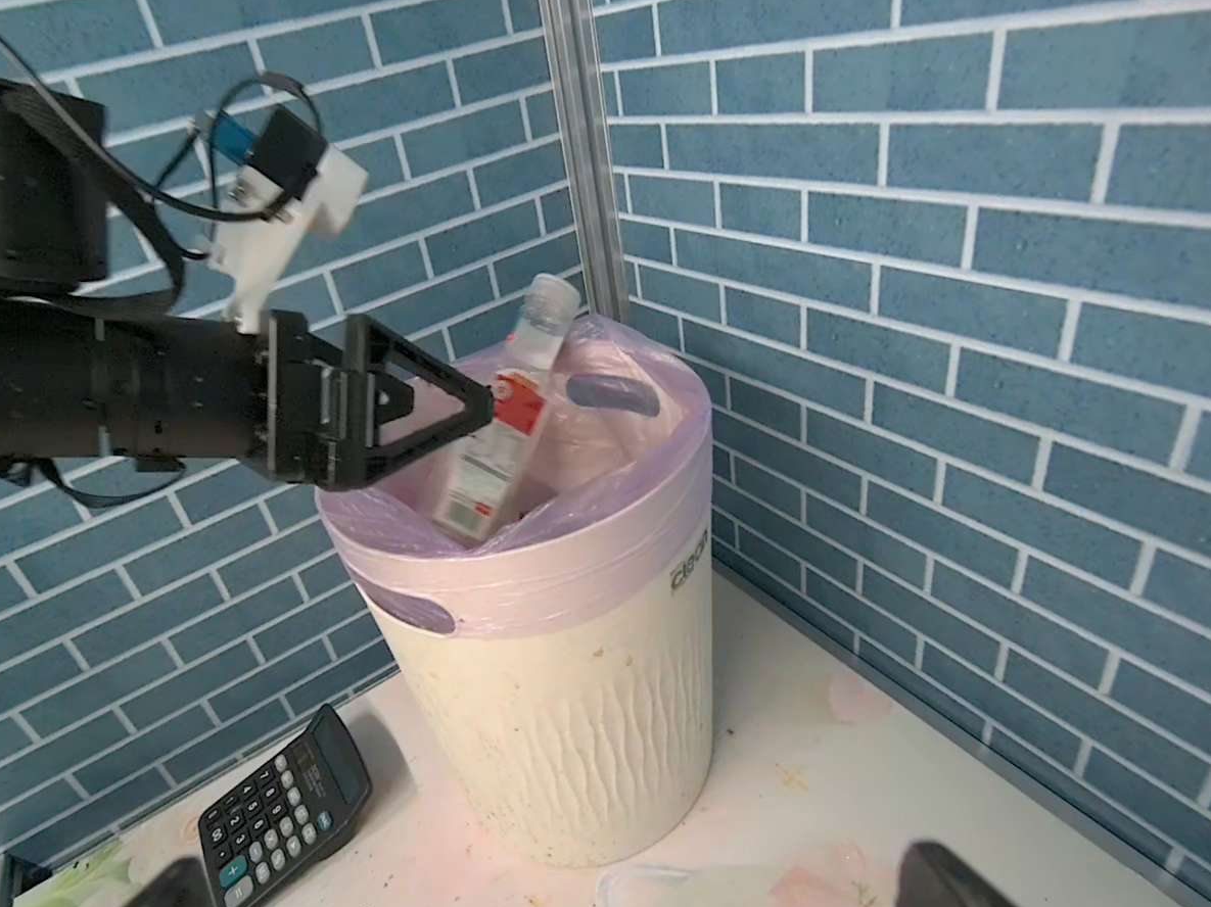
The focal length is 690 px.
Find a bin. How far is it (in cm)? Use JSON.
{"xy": [547, 633], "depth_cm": 38.3}
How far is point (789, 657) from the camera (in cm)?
65.1
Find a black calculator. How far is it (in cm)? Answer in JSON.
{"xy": [281, 821], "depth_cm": 58.7}
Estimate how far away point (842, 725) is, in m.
0.58
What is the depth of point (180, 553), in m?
0.63
